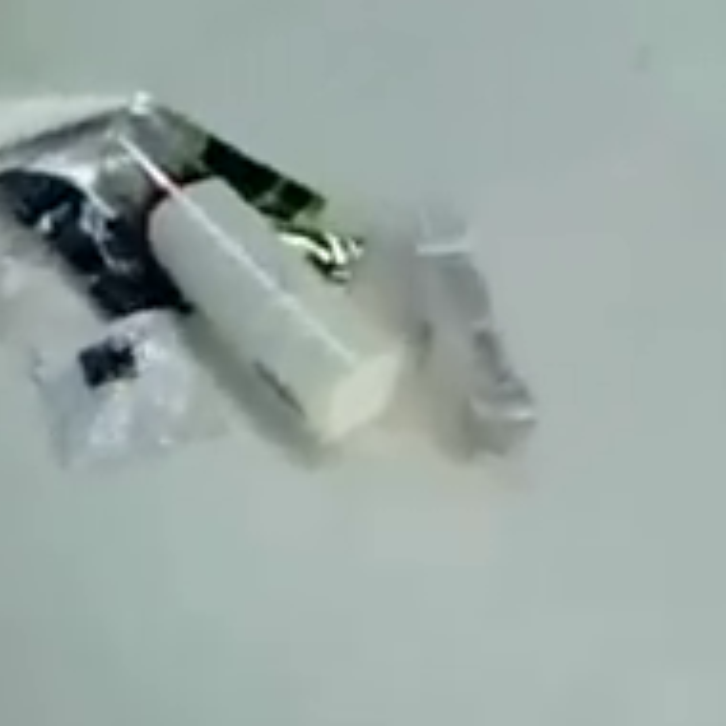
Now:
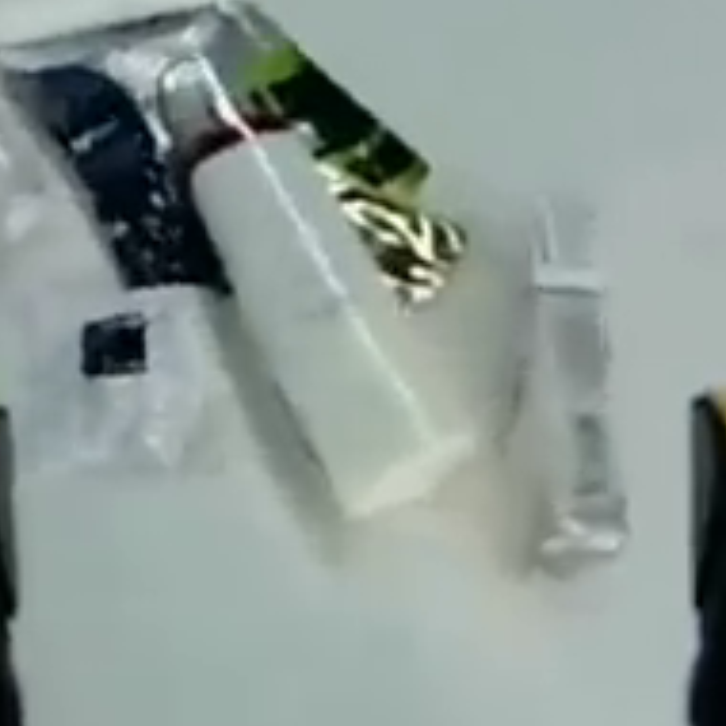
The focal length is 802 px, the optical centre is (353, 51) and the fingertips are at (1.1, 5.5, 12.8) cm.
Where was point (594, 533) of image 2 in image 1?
[506, 408]
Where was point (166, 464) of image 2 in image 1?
[169, 438]
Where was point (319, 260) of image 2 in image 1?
[252, 266]
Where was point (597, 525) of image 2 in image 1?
[508, 403]
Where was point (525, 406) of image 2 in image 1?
[434, 338]
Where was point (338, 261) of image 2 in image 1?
[268, 263]
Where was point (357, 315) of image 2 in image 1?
[293, 301]
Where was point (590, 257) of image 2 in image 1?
[462, 235]
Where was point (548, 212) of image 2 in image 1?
[421, 207]
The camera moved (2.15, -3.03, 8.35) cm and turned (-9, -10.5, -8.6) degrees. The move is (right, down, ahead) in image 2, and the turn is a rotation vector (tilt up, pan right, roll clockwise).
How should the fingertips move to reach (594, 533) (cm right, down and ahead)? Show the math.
Match in image 1: (506, 408)
Lens distortion: too large to triangulate
Depth by eye: about 17.0 cm
Right of the camera: about 6.1 cm
Down from the camera: about 12.2 cm
From the fingertips = (right, down, depth) - fingertips = (6.1, 12.2, 17.0) - (1.1, 5.5, 12.8) = (5.0, 6.7, 4.2) cm
Between the fingers? no
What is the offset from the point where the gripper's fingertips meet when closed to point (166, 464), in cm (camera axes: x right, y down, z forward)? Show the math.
Match in image 1: (169, 438)
Lens distortion: large, but it mostly cancels out here
Corrected for the turn = (169, 438) rotated by (9, 10.5, 8.6) degrees = (283, 266)
Parallax in y = 266 - 464 = -198 px
Pixels from centre = 266 - 51 = 215 px
Depth = (focal length * move down - pixels from centre * move ahead) / parallax = (802 * (-3.03) - 215 * 8.35) / (-198) = (-2430.06 - 1795.25) / (-198) = -4225.31 / (-198) = 21.3 cm
Right of the camera: about -5.6 cm
Down from the camera: about 12.4 cm
From the fingertips = (right, down, depth) - fingertips = (-5.6, 12.4, 21.3) - (1.1, 5.5, 12.8) = (-6.7, 6.9, 8.5) cm
Between the fingers? no
